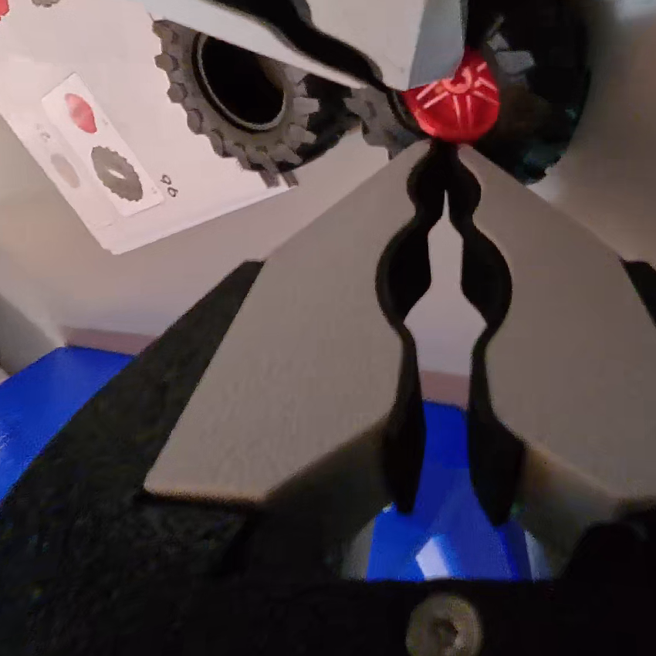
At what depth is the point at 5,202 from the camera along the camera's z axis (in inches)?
13.05

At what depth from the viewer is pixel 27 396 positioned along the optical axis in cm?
35.9

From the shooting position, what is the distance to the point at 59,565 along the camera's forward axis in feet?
0.229

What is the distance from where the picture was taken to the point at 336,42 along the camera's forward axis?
104 millimetres

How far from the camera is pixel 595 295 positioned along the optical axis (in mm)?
85

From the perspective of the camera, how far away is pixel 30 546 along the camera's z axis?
0.235ft

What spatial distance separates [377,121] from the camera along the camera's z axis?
0.461 ft

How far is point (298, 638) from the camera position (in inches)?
2.24

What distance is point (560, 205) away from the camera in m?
0.153
